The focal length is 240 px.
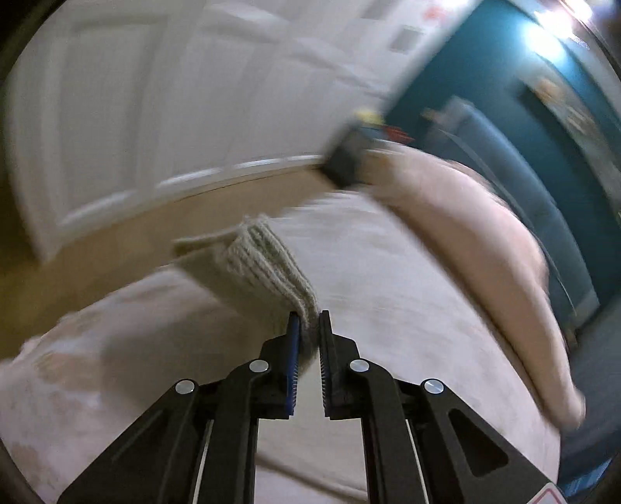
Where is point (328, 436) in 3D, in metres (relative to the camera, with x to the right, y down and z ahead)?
(0.015, 0.160, 0.178)

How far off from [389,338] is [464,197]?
1.537ft

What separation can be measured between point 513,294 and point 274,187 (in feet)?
3.813

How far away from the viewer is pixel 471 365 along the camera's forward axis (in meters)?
0.366

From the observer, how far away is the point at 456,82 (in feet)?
3.511

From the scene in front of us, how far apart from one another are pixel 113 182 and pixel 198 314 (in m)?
0.698

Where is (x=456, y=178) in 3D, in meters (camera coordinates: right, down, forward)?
(0.404, -0.233, 0.560)

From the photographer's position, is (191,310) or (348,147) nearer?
(191,310)

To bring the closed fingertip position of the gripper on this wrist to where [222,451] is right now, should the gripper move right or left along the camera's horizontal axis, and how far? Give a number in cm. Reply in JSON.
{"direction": "left", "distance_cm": 2.1}

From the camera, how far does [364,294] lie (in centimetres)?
32.1

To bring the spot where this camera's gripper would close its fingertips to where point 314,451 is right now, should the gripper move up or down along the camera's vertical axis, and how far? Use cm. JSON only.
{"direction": "down", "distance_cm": 13.1}

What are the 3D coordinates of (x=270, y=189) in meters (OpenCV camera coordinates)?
(-0.214, -0.369, 1.191)

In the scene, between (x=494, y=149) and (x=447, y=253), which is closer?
(x=447, y=253)

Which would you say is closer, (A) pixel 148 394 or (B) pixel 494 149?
(A) pixel 148 394

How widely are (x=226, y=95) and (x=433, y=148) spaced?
123.8 centimetres

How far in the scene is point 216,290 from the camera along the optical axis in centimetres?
13.8

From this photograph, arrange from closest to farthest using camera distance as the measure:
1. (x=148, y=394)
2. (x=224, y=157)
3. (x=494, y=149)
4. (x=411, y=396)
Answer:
(x=411, y=396) < (x=148, y=394) < (x=224, y=157) < (x=494, y=149)

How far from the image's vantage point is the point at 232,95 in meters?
0.630

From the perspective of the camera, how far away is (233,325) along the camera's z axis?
8.03 inches

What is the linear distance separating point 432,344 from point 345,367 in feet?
1.088

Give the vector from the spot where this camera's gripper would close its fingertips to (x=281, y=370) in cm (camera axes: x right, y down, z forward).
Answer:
(-1.1, 0.3, -5.3)

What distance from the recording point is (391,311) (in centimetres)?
33.1

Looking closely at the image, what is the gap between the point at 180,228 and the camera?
0.803m

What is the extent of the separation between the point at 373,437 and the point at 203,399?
0.053 m

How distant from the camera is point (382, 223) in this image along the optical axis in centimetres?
49.3

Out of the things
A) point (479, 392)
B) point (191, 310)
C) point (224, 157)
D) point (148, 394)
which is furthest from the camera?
point (224, 157)

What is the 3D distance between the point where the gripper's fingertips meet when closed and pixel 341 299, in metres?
0.167
